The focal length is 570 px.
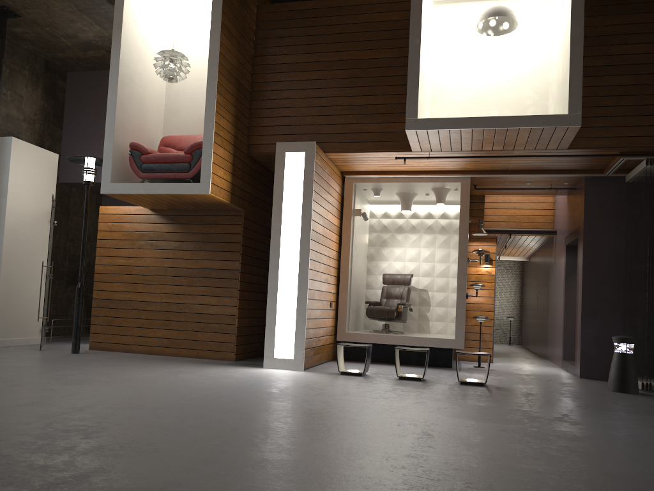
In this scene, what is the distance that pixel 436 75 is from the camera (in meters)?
8.61

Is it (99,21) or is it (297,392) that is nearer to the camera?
(297,392)

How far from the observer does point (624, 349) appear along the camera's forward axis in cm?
699

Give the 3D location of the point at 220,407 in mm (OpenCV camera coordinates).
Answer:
(-866, 1088, 4607)

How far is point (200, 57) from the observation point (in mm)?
8756

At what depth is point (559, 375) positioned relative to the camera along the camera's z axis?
8.65 meters

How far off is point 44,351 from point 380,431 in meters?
6.20

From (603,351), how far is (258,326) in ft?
17.2

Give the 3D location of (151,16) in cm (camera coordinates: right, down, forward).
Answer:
(-261, -382, 840)

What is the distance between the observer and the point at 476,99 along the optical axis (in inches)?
332

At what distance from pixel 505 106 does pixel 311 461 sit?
6.83 meters

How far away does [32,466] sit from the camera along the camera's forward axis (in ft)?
9.18

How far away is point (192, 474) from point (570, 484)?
76.8 inches

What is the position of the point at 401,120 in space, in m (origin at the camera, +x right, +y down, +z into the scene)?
(1.04, -2.14, 7.89)

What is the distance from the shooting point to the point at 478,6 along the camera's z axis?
28.0ft

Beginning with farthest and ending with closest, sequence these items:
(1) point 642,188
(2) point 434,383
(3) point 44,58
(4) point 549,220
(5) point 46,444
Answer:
(4) point 549,220 > (3) point 44,58 > (1) point 642,188 > (2) point 434,383 > (5) point 46,444

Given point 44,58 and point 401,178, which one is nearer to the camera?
point 401,178

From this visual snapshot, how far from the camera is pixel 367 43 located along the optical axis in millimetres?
8089

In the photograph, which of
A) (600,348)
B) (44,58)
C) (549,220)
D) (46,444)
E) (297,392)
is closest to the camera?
(46,444)

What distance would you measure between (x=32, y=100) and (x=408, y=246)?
7243 millimetres

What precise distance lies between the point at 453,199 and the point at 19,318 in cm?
753

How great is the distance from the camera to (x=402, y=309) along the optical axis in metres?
9.60

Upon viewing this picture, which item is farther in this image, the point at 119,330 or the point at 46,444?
the point at 119,330
